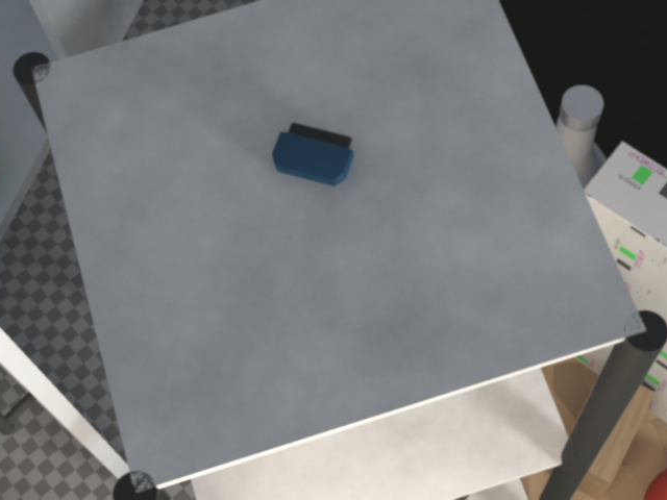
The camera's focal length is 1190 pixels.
**Question:** Compare the depth of pixel x=34, y=165 and the plug at pixel x=313, y=154. Which is farther? Reply in plain English.
**Answer:** Pixel x=34, y=165 is the farther one.

**Question:** How far from the camera would you say pixel x=211, y=7 is? Reply in plain English.
**Answer:** 1300 millimetres or so.

**Question:** Not the pixel distance, the real one: how far is the plug at pixel x=313, y=154 from pixel x=58, y=33? Reply in plain English.
**Answer:** That's roughly 607 millimetres.

**Question:** Is pixel x=58, y=33 more than 2000 millimetres from where the picture was taken? (Y/N)
**Answer:** N.

